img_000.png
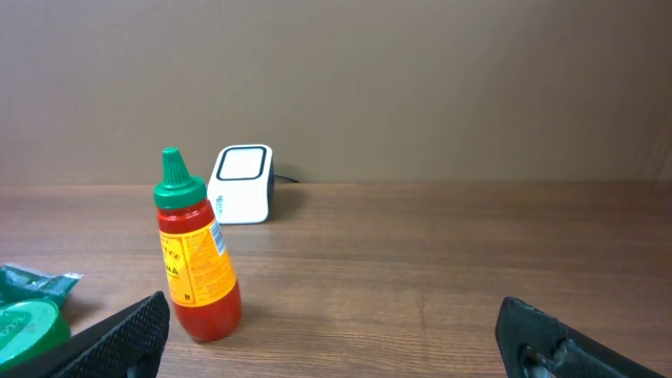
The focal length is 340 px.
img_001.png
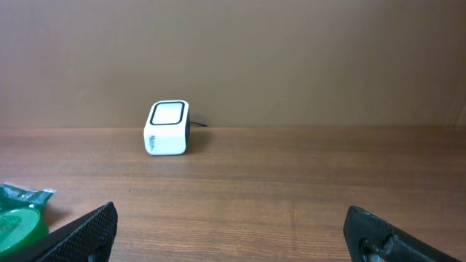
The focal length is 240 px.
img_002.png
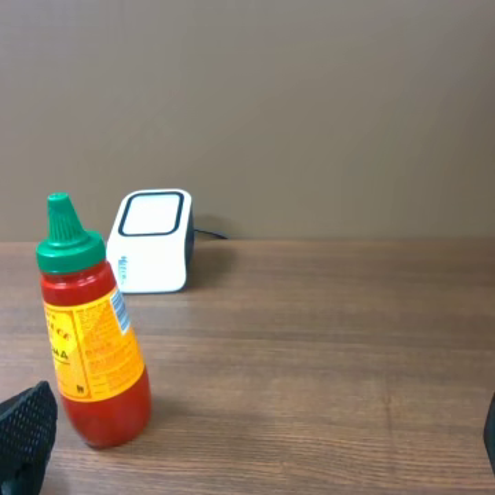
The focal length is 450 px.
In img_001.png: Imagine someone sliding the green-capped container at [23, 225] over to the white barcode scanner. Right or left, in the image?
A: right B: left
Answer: A
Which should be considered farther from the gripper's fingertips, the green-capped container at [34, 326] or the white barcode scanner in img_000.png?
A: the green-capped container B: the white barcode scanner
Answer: B
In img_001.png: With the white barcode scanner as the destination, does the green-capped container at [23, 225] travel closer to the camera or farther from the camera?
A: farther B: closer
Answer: A
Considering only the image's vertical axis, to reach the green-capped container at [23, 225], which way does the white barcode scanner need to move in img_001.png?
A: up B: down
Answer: B
